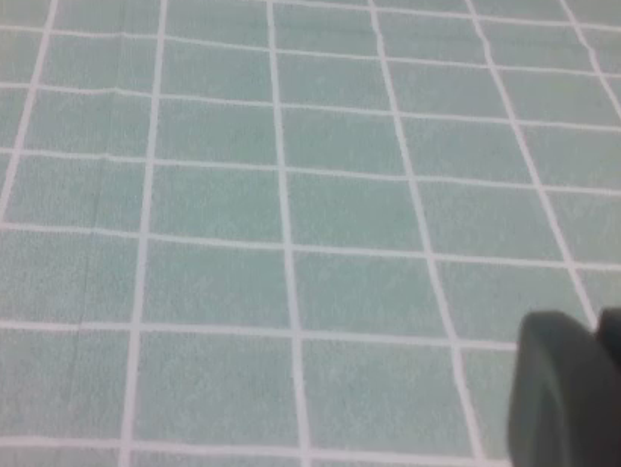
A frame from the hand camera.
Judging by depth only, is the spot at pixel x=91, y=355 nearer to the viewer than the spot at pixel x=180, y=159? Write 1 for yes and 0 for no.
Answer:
1
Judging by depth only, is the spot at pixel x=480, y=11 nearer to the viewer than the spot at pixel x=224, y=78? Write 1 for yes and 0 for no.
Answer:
0
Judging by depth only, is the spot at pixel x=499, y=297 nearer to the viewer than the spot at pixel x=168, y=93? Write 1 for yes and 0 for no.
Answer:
1
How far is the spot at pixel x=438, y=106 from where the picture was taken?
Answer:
About 39.5 cm.
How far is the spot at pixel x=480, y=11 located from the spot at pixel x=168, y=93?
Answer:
It's about 17.3 cm.
